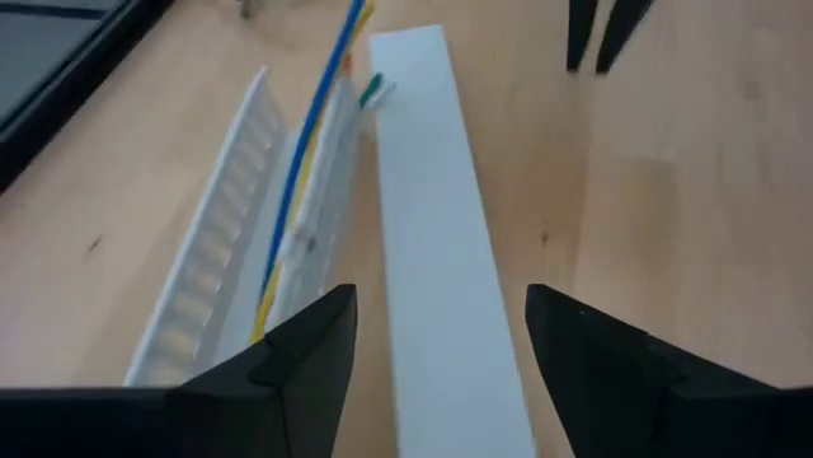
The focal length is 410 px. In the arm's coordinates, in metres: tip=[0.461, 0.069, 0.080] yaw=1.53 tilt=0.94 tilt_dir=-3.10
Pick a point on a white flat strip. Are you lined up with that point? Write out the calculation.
White flat strip: pixel (437, 242)
Where the gripper would land if lowered straight down: (452, 374)
Error right in the picture ~ -0.005 m
Error up in the picture ~ 0.062 m
Picture right, in the arm's axes = (cos(yaw), sin(yaw)) = (cos(1.53), sin(1.53)) = (0.041, 0.999)
Picture up, in the arm's axes = (-sin(yaw), cos(yaw)) = (-0.999, 0.041)
Move = error right * picture right + error up * picture up = -0.005 * (0.041, 0.999) + 0.062 * (-0.999, 0.041) = (-0.062, -0.002) m
Target = tip + move = (0.461, 0.069) + (-0.062, -0.002) = (0.399, 0.067) m
Distance to move = sqrt((-0.062)**2 + (-0.002)**2) = 0.062 m
Lined up (within 0.02 m)? 0.062 >= 0.02, so no
